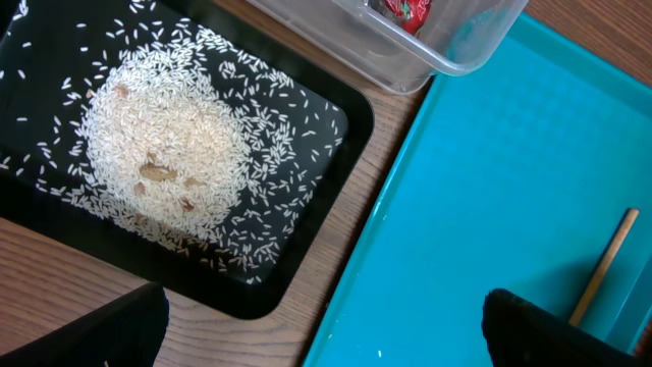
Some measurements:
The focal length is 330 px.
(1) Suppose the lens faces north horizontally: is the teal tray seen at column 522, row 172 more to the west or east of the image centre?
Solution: east
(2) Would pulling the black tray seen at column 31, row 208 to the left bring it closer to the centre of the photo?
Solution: no
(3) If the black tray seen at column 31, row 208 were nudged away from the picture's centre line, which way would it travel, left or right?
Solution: left
